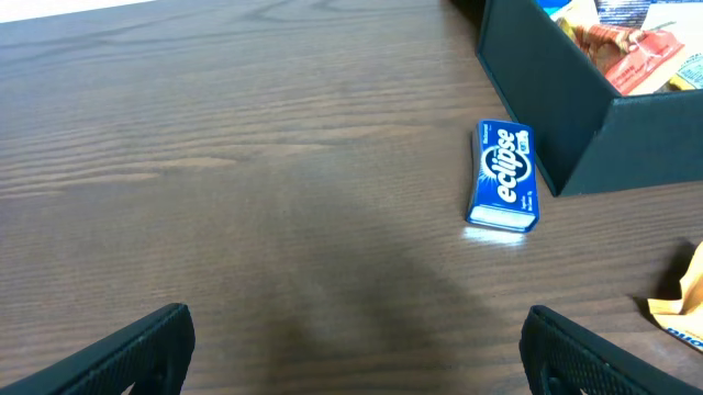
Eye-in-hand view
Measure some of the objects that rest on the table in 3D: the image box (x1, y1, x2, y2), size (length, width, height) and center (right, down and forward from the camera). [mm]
- blue mint tin: [467, 120, 539, 233], [77, 39, 25], [98, -14, 235] mm

